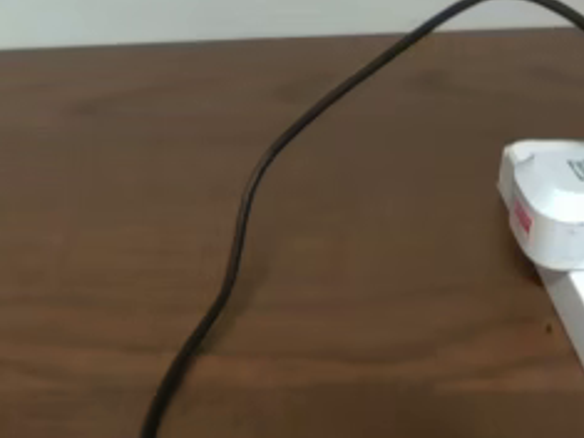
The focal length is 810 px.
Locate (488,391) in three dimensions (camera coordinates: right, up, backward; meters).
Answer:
(0.074, -0.065, -0.325)

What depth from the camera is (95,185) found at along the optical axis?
0.448 m

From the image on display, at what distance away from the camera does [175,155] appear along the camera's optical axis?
1.551ft

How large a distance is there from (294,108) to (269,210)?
0.114 metres

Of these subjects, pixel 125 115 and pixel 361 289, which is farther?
pixel 125 115

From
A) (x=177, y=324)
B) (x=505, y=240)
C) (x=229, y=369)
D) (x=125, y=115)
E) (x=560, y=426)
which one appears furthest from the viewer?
(x=125, y=115)

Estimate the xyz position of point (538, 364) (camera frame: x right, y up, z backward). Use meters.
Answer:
(0.095, -0.057, -0.337)

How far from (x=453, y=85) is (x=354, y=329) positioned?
0.797 ft

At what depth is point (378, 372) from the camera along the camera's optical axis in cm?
33.3

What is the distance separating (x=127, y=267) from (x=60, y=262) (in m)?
0.035

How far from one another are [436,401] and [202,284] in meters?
0.117

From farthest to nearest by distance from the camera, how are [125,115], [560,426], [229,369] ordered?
[125,115], [229,369], [560,426]

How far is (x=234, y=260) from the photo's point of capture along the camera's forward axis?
0.388m

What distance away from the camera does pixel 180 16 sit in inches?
23.58

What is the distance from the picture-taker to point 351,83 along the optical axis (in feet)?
1.742

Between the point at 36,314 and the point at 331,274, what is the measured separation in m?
0.137

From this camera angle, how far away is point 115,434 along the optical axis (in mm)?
307

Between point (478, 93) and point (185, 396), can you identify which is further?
point (478, 93)

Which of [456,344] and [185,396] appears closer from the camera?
[185,396]

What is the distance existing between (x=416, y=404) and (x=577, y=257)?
0.087 meters

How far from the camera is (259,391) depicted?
32.4 cm

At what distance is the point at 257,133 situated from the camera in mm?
494

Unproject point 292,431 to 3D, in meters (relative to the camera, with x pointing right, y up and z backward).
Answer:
(-0.001, -0.078, -0.308)
